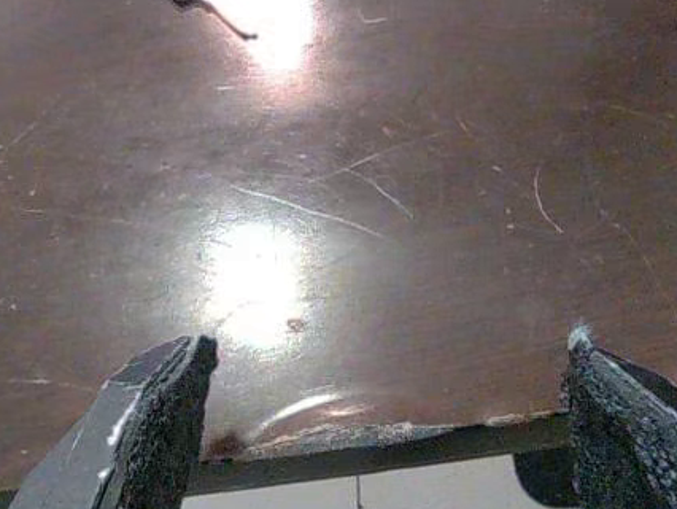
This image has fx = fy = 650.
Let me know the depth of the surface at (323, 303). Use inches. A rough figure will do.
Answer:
Approximately 6 inches.
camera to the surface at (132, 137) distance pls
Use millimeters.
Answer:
Approximately 184 millimeters.
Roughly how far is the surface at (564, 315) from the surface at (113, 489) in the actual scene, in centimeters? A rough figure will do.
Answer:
Approximately 10 centimeters.
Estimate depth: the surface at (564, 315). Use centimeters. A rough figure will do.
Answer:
Approximately 14 centimeters.
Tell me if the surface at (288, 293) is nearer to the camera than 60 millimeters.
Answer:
Nope.
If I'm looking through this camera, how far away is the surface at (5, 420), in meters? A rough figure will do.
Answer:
Approximately 0.14 meters.
